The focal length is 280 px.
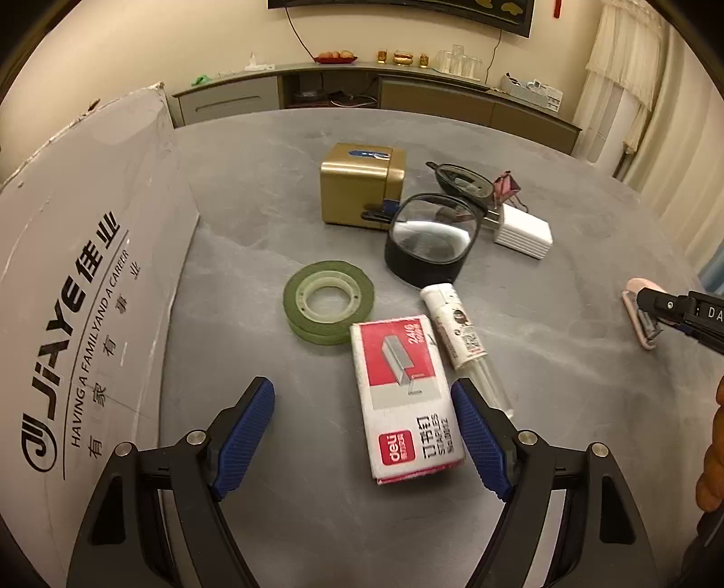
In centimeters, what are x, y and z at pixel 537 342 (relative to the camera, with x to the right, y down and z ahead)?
(10.5, 2.1, 14.1)

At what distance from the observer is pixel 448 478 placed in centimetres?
10.1

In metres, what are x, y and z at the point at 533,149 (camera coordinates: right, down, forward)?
(0.294, -0.268, 0.351)

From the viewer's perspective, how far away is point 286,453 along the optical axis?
106 mm

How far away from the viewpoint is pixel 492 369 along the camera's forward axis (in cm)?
12.8

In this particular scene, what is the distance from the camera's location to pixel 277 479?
0.323ft

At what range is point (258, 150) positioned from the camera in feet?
0.899

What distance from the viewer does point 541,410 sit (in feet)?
0.385

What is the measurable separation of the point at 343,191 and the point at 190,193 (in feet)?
0.401

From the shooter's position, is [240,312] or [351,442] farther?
[240,312]

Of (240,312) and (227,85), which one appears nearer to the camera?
(240,312)

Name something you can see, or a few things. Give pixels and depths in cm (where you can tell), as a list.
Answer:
- red-and-white staple box [407,398]: 10.5 cm
- cardboard box [86,281]

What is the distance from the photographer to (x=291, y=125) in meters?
0.326

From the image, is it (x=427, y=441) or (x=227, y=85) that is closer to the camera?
(x=427, y=441)

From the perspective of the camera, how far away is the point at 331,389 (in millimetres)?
124

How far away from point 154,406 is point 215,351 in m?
0.046

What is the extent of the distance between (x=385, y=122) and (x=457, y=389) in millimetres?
382

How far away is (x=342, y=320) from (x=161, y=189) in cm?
13.5
